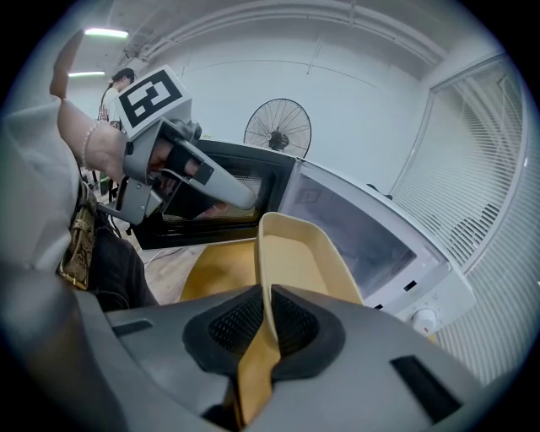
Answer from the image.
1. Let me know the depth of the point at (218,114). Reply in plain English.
Its depth is about 156.4 centimetres.
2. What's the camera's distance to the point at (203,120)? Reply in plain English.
Its depth is about 168.1 centimetres.
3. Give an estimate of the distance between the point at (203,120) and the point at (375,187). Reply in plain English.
approx 266.1 centimetres
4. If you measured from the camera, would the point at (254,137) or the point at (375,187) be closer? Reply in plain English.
The point at (375,187) is closer.
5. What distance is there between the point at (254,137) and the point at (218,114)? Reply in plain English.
~92.1 centimetres
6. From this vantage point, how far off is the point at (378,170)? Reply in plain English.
Depth: 109.7 centimetres.
